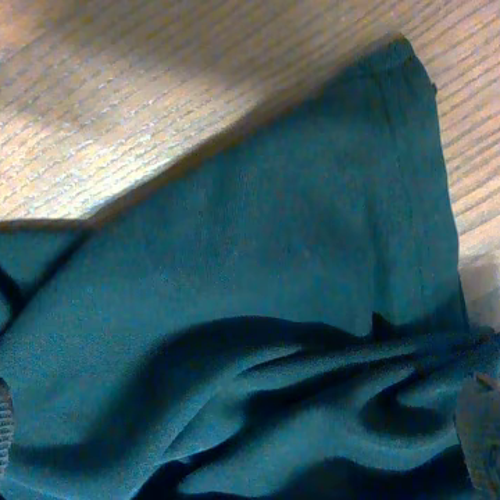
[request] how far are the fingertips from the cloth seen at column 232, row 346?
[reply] 3.5in.
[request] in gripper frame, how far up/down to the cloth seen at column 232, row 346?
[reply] 1.6in down.
